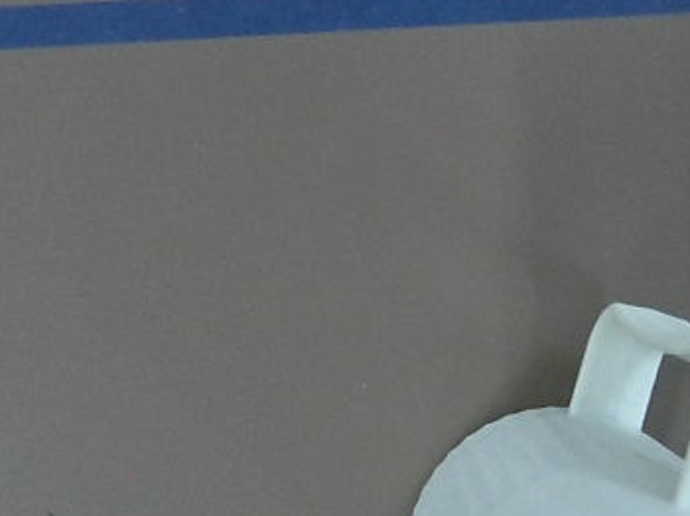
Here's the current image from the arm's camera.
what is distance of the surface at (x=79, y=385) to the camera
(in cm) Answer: 23.0 centimetres
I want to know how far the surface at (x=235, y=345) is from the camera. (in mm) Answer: 229 millimetres
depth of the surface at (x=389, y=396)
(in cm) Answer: 23.0 centimetres
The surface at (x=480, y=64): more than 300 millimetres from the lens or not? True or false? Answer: false
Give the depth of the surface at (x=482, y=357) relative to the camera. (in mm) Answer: 229 millimetres
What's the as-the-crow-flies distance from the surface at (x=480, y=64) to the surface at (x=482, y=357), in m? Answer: 0.073 metres
